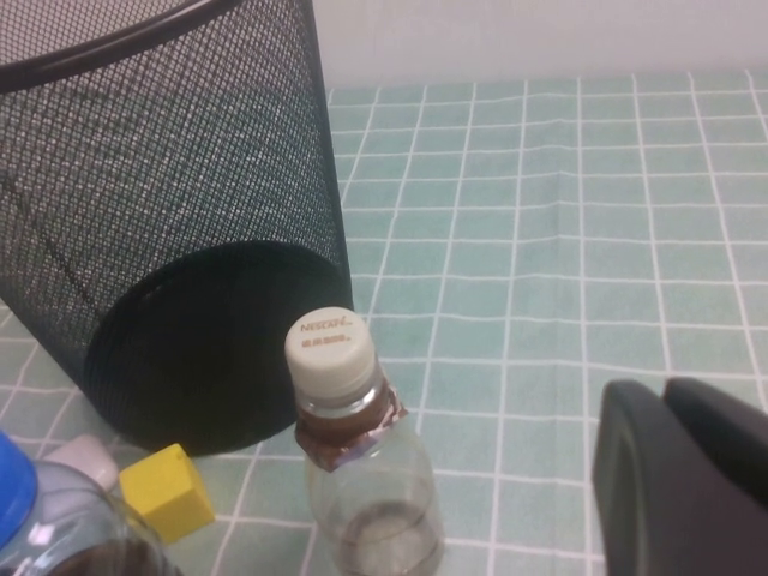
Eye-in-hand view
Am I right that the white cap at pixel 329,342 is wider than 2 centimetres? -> Yes.
